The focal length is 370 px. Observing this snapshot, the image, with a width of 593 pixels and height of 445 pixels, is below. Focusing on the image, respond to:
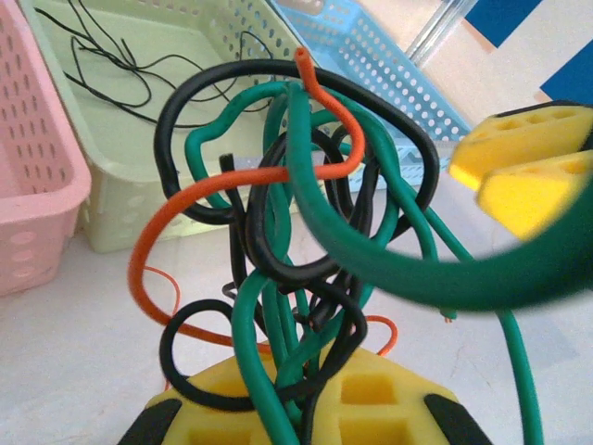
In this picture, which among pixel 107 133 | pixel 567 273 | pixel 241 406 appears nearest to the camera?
pixel 567 273

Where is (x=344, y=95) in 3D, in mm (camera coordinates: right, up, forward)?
(9, 23, 67)

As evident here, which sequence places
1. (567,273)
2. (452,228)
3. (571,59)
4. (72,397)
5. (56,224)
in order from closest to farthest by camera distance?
1. (567,273)
2. (56,224)
3. (72,397)
4. (452,228)
5. (571,59)

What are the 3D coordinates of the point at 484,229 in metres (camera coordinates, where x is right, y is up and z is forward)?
(0.246, -0.010, 0.476)

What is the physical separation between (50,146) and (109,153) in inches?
3.88

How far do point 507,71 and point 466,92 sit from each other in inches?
3.09

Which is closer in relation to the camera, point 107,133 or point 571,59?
point 107,133

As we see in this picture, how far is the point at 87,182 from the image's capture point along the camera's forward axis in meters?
0.14

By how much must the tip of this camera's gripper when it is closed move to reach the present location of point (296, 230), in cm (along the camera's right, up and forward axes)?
(-0.2, 2.8, 21.1)

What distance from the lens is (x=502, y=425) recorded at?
11.17 inches

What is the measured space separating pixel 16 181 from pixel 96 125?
0.242 ft

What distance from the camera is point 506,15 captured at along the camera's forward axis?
662mm

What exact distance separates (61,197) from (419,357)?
26.4 centimetres

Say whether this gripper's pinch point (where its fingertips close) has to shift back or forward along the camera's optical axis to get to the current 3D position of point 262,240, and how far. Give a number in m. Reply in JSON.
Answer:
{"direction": "back", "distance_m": 0.033}

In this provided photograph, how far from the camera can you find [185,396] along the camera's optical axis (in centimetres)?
6.0

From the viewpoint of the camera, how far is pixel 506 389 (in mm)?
311

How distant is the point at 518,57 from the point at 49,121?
0.76 metres

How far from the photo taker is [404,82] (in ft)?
1.60

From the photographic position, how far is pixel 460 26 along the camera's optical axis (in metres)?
0.72

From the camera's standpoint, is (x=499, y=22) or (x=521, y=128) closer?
(x=521, y=128)

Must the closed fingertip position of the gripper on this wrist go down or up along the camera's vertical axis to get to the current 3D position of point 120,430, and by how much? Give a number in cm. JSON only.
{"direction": "down", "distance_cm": 6.2}

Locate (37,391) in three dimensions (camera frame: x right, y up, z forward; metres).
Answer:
(-0.116, -0.076, 0.162)

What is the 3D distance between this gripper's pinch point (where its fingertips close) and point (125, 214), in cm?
13.4

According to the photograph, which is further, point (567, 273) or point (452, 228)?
point (452, 228)

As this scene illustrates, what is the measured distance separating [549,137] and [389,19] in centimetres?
62.4

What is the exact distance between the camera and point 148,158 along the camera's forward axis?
27.0 centimetres

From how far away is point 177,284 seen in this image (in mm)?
225
